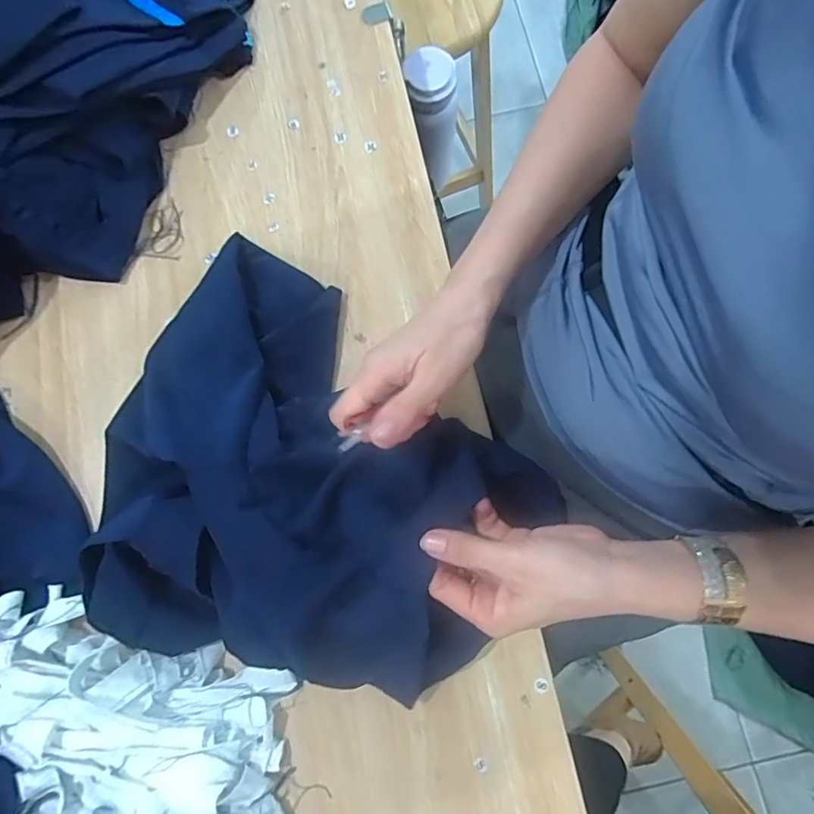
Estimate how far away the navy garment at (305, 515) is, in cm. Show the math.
Edge pixels: (116, 410), (484, 648)
Physical span ≈ 32.9 cm
Span in pixels = √((484 − 116)² + (648 − 410)²) = 438 px
Focal length ≈ 540 px
Depth = focal length × physical span ÷ span in pixels = 540 × 32.9 ÷ 438 = 40.6 cm
